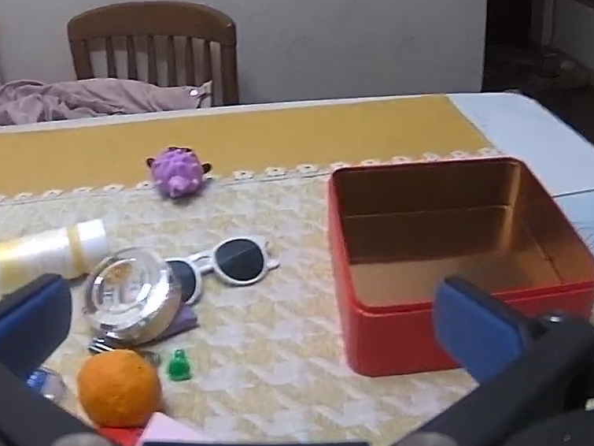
Straight-line distance, the orange toy at (119, 387) to the empty red tin at (459, 261): 11.7 inches.
Straight-line distance, the purple toy at (178, 176) to the round silver case at (129, 294): 7.1 inches.
For the purple toy at (178, 176), the width is 2.1 inches.
Checking the orange toy at (119, 387) against the purple toy at (178, 176), the farther from the camera turns out to be the purple toy.
